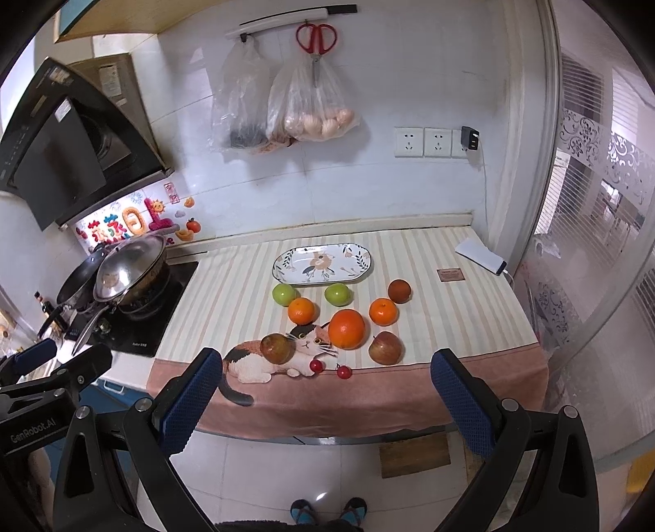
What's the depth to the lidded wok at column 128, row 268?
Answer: ~59.0 cm.
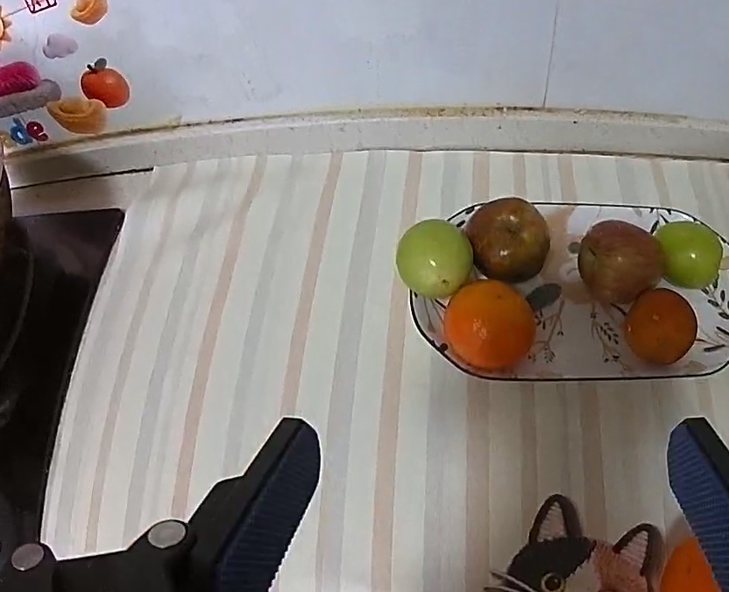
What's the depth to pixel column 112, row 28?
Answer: ~42.9 cm.
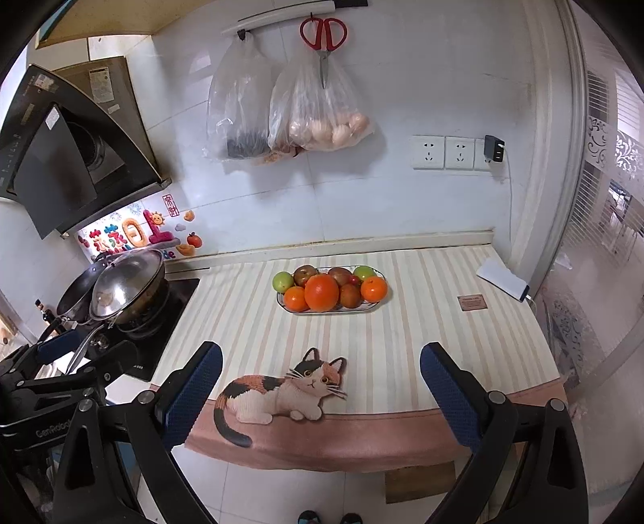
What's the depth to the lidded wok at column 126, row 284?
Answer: ~55.1 cm.
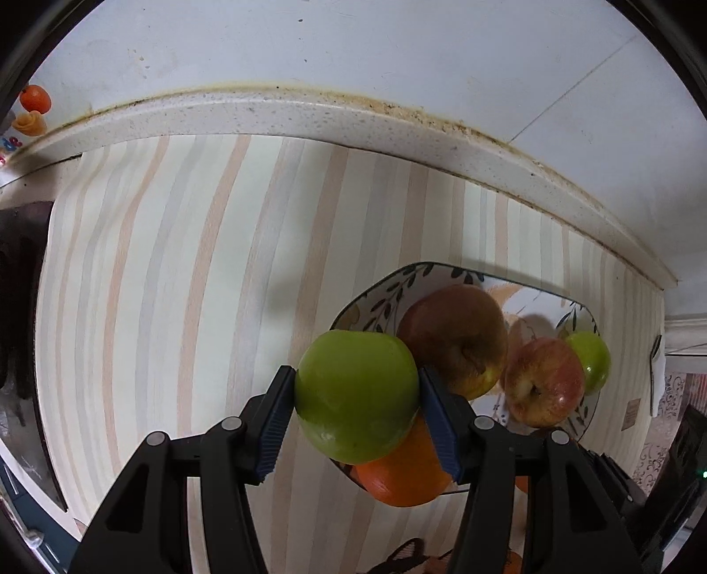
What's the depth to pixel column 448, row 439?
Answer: ~7.2 cm.
